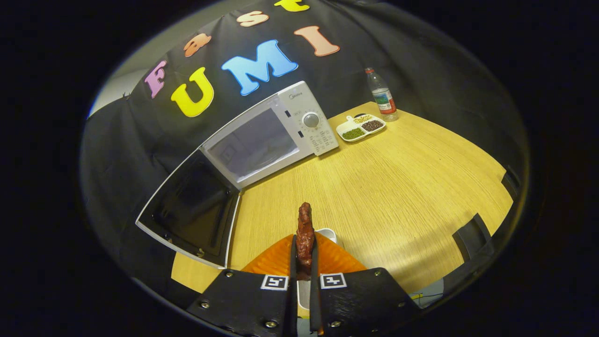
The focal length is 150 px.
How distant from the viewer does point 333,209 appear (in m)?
0.288

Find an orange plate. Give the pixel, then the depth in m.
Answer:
(276, 260), 0.090 m

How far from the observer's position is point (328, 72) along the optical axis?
0.631m

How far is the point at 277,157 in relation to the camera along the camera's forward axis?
487mm

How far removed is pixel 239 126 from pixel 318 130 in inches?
8.76

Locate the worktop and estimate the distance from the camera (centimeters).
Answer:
(402, 187), 24.0 centimeters

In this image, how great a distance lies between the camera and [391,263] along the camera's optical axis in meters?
0.156

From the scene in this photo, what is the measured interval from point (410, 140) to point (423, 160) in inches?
3.51

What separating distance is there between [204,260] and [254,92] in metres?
0.850

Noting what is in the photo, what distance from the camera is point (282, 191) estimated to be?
41.8cm

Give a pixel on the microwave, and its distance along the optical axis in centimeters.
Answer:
(271, 133), 41.7 centimeters

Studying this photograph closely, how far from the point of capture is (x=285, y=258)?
93 millimetres

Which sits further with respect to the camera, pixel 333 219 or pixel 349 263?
pixel 333 219

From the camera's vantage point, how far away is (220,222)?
13.82 inches

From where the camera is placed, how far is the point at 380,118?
456 mm

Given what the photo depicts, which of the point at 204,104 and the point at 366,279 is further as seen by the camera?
the point at 204,104

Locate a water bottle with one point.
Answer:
(382, 96)

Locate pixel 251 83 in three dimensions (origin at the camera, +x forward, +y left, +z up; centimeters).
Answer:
(64.4, 28.2, 55.8)

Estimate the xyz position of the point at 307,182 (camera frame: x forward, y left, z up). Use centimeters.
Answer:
(39.5, -0.7, -2.2)

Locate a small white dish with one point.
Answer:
(326,233)

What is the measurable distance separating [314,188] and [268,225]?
15.1 centimetres

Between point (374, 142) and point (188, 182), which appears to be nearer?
point (188, 182)
